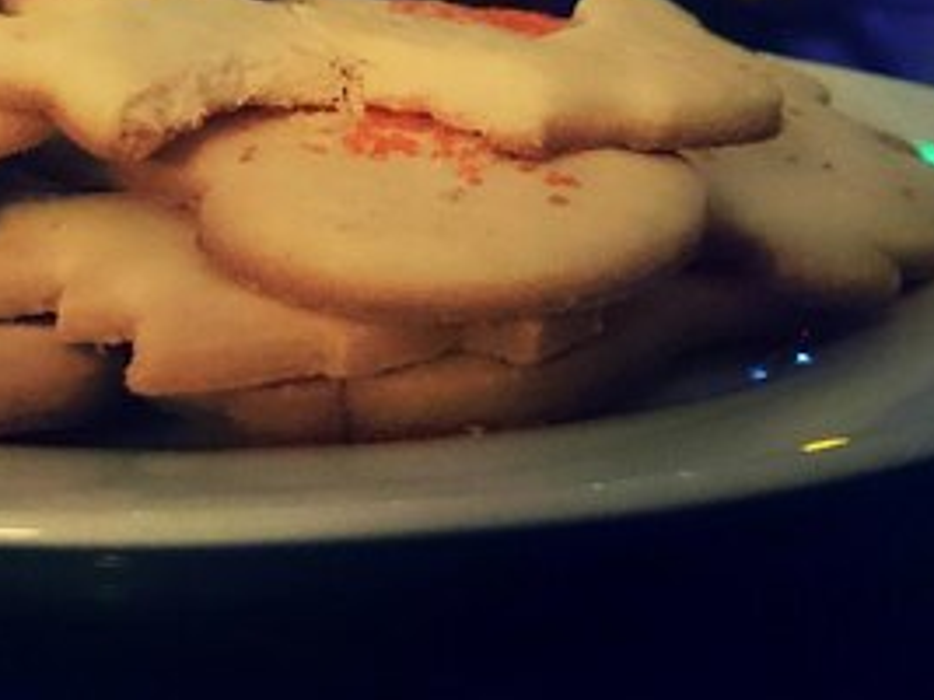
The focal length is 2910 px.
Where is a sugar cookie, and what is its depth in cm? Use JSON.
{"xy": [498, 379], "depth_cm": 34.0}
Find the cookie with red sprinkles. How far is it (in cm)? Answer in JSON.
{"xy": [428, 215], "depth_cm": 35.3}
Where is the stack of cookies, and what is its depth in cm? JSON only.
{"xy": [187, 201], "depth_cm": 37.5}
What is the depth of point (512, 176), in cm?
36.5
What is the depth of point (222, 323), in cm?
34.0
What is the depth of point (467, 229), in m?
0.349
